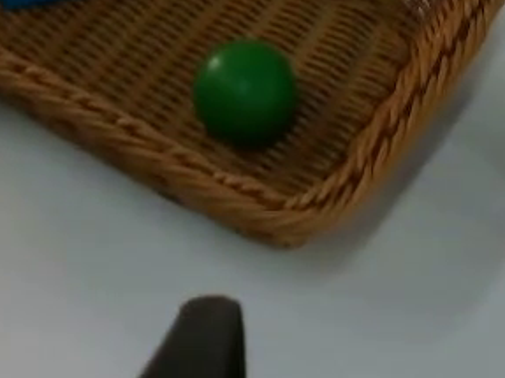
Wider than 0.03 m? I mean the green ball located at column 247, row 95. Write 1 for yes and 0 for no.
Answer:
1
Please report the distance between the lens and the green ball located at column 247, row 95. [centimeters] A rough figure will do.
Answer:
45 cm, roughly.
